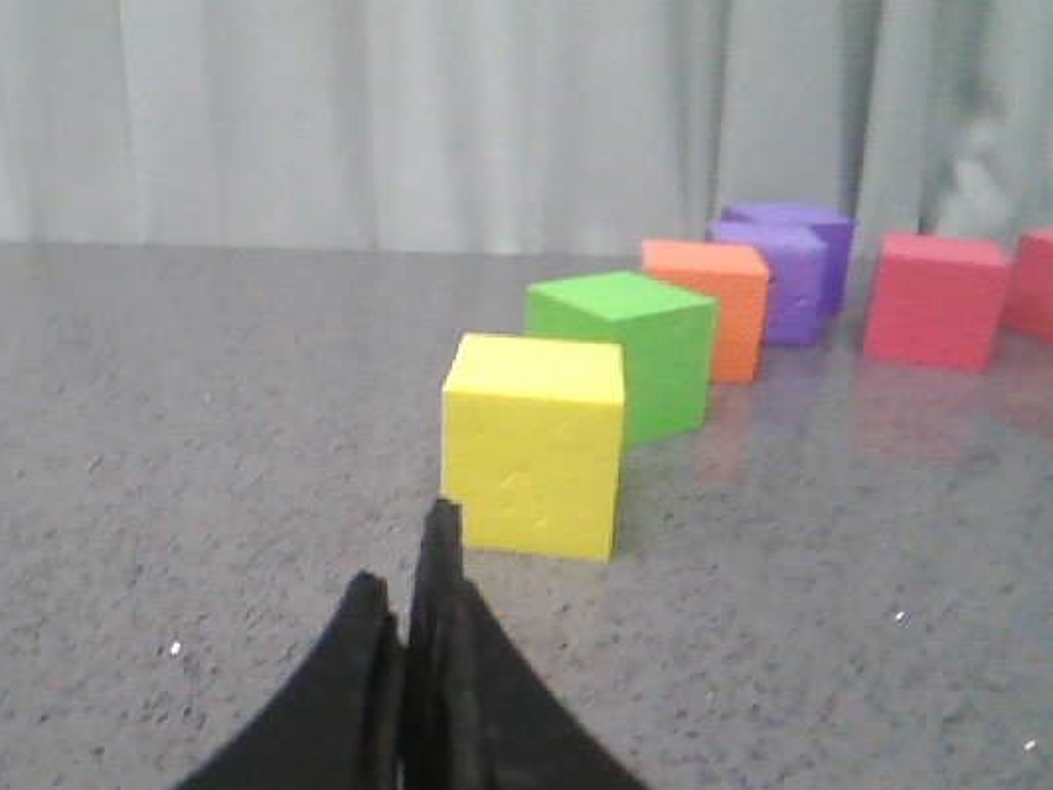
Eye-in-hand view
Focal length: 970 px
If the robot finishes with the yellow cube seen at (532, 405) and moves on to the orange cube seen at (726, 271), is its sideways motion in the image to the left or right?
right
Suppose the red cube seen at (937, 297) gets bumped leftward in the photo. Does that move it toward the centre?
yes
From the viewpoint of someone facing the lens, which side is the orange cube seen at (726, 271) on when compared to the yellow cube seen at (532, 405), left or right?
left
